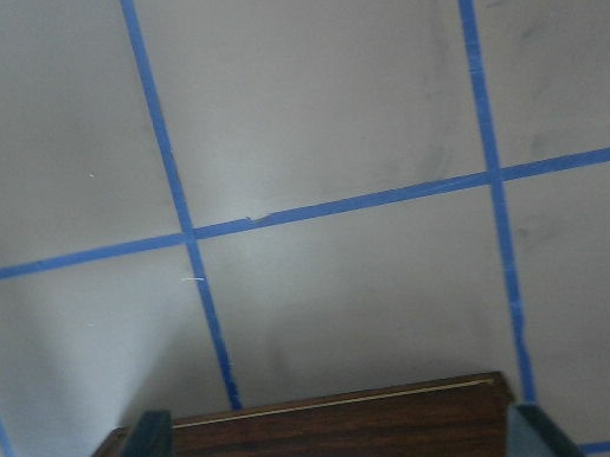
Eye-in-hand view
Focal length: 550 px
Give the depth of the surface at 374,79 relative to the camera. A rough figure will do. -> 40 centimeters
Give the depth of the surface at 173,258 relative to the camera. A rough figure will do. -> 46 centimeters
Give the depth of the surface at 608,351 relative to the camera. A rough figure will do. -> 43 centimeters
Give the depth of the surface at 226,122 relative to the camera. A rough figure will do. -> 42 centimeters
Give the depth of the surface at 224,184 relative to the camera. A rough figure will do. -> 44 centimeters
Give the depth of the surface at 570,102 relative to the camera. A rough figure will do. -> 39 centimeters
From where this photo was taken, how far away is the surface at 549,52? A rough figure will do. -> 38 centimeters
